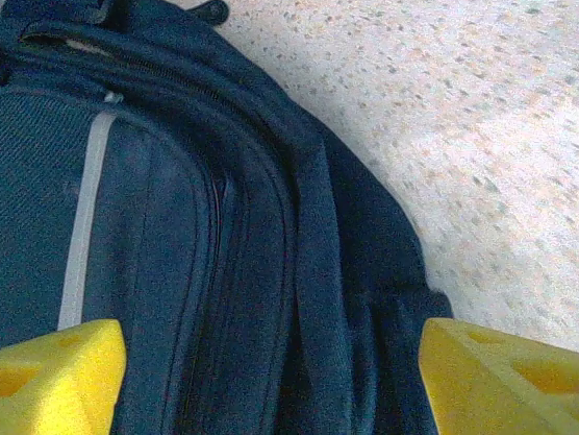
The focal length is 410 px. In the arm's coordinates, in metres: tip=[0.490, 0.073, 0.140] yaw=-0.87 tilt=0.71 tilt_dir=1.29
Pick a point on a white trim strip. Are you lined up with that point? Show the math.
White trim strip: at (79, 246)
Where the gripper would land if lowered straight down: (377, 281)
Gap right in the image ≈ -0.111 m
Gap up in the image ≈ 0.019 m
Image right, in the arm's axes = (cos(yaw), sin(yaw)) = (cos(-0.87), sin(-0.87)) = (0.645, -0.764)
Image up, in the arm's axes = (-sin(yaw), cos(yaw)) = (0.764, 0.645)
Move = gap right × image right + gap up × image up = -0.111 × (0.645, -0.764) + 0.019 × (0.764, 0.645) = (-0.057, 0.097) m
New position = tip + move = (0.490, 0.073) + (-0.057, 0.097) = (0.433, 0.170) m
Length of the move = √((-0.057)² + 0.097²) = 0.113 m
Lined up (within 0.02 m)? 0.113 ≥ 0.02, so no
